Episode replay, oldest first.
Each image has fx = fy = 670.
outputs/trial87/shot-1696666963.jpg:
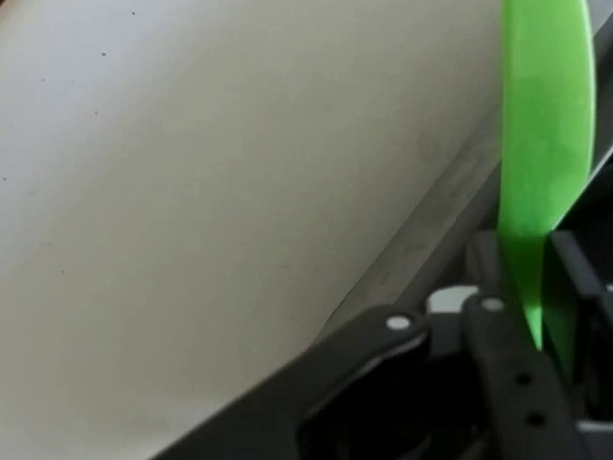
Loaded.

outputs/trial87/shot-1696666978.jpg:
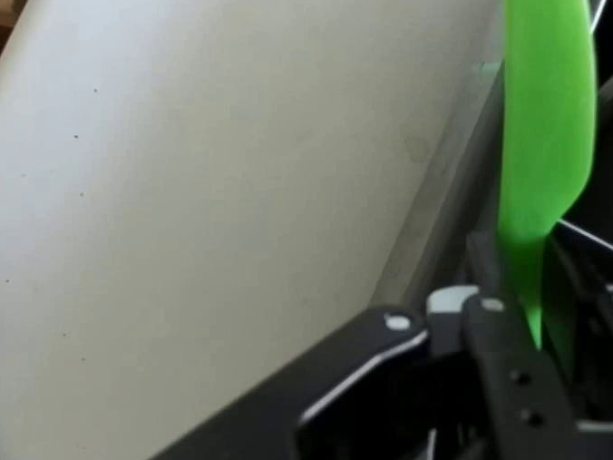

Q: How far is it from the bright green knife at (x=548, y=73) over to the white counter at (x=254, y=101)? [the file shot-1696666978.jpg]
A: Roughly 0.20 meters.
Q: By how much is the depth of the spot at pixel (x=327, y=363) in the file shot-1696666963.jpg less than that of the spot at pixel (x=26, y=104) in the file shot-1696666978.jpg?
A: 0.21 meters.
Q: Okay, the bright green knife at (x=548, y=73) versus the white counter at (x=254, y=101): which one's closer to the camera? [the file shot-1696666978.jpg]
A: The bright green knife.
